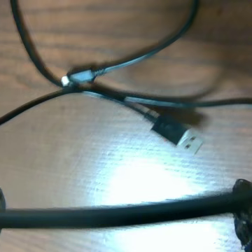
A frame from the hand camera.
How far is it from the fingertips to the USB plug located at (183, 137), in cm? Roughly is fine. Reply in plain English.
Answer:
About 9 cm from the USB plug located at (183, 137).
